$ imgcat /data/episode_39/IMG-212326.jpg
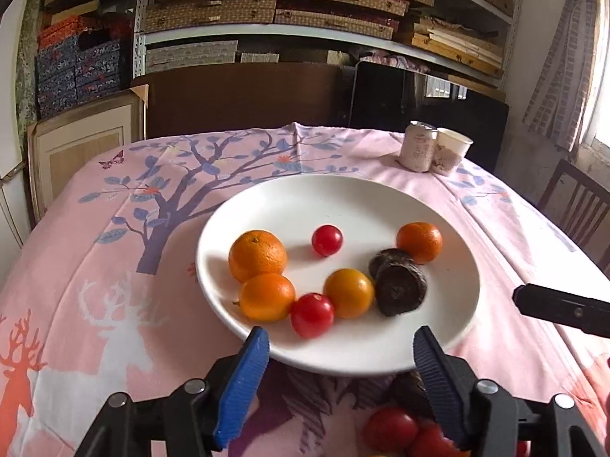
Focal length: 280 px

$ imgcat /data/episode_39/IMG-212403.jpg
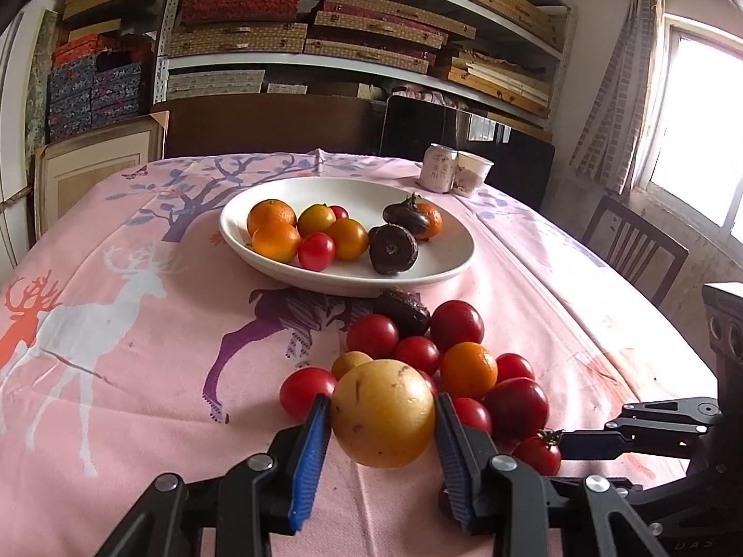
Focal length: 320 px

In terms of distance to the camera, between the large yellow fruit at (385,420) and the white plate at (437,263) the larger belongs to the white plate.
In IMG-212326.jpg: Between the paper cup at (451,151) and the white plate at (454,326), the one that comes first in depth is the white plate.
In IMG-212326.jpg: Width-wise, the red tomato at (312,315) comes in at 0.029m.
